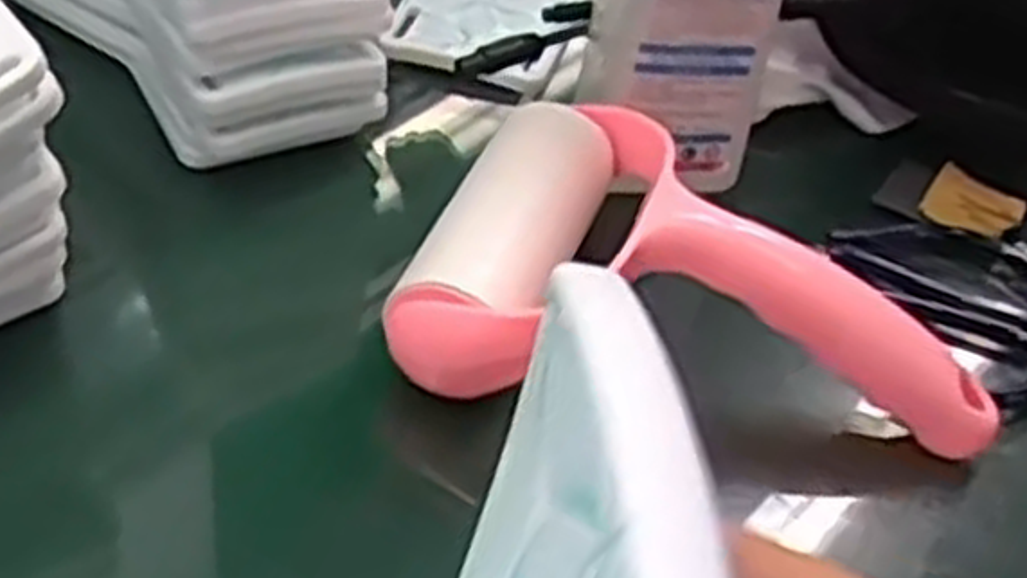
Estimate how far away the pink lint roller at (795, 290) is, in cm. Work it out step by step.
Endpoints: (381, 321), (989, 395)
Actual span ≈ 19.2 cm
Span in the image = √((989 - 381)² + (395 - 321)²) = 612 px
Focal length ≈ 1340 px
Distance = focal length × actual span / span in the image = 1340 × 19.2 / 612 = 42.0 cm
